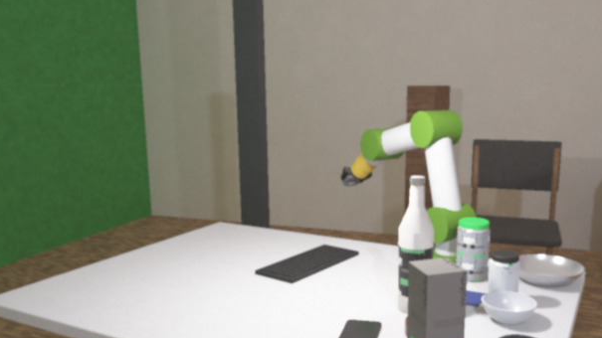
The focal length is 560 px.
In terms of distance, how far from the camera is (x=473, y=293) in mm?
1290

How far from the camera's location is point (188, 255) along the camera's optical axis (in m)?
1.67

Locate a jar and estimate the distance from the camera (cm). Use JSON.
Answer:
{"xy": [503, 271], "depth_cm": 119.1}

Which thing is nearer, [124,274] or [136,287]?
[136,287]

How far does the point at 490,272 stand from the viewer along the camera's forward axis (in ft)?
4.01

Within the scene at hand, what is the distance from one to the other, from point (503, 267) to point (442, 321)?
1.329 ft

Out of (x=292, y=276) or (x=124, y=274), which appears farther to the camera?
(x=124, y=274)

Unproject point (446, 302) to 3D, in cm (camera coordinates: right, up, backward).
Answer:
(22.9, -21.1, -85.2)

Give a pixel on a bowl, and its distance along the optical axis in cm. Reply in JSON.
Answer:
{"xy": [510, 304], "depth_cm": 117.9}

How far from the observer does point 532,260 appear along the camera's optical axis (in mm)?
1441

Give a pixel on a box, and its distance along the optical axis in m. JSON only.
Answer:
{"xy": [436, 325], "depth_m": 0.853}

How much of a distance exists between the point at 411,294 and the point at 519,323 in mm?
374

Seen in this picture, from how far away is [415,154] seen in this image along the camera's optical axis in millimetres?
2928

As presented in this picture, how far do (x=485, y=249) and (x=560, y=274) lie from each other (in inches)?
8.98

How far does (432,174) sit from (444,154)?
63 millimetres

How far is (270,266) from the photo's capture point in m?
1.49

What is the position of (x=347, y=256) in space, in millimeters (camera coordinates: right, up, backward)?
(135, -253, -1581)

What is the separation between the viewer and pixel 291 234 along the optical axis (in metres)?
1.88

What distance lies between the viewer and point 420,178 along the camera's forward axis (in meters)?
1.16
